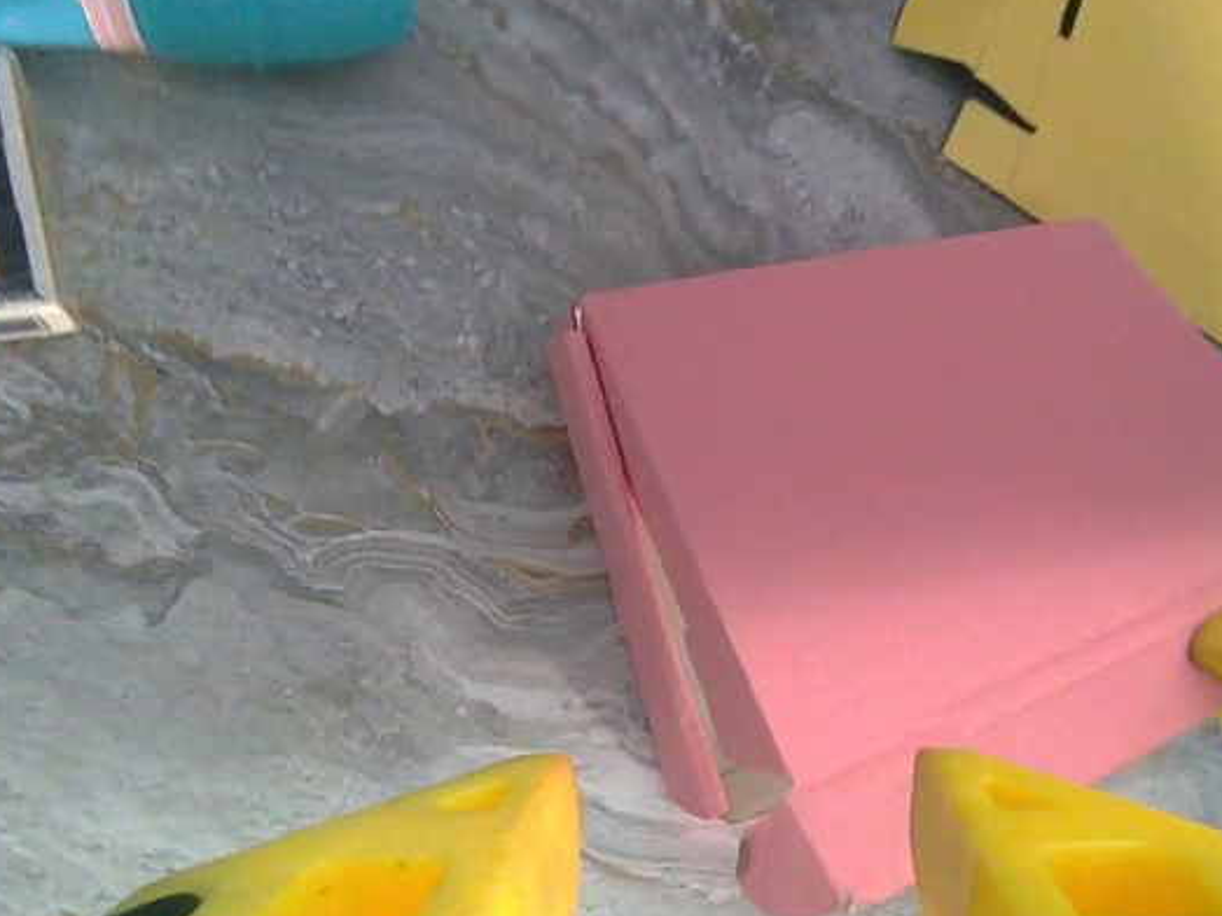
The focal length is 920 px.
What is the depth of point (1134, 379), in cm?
26.9
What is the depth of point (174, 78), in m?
0.23
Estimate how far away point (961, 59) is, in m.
0.32
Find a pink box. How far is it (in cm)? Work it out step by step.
Pixel: (933, 491)
Edge pixels: (819, 259), (1108, 773)
Size in pixels = sqrt((1108 - 819)**2 + (773 - 259)**2) = 590 px
Actual size ~ 15.0 cm
Depth = focal length * actual size / size in pixels = 920 * 15.0 / 590 = 23.4 cm
